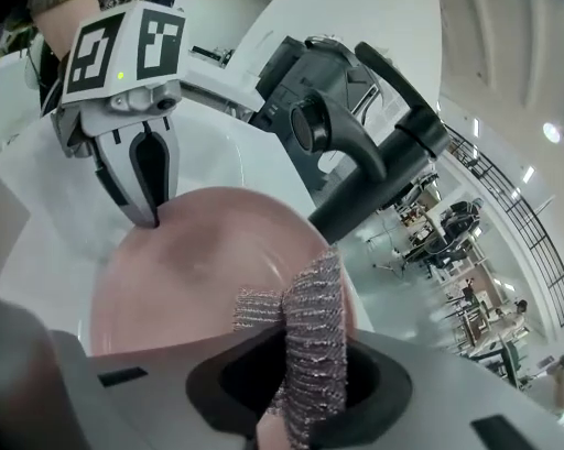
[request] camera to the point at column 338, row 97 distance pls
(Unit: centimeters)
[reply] 87cm
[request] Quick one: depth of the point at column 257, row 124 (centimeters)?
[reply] 121cm
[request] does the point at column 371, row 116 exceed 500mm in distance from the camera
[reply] yes
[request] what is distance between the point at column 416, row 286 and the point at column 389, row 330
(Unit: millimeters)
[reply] 1516mm
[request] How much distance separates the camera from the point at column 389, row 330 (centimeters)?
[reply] 94cm
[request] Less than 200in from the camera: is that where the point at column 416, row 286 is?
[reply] yes
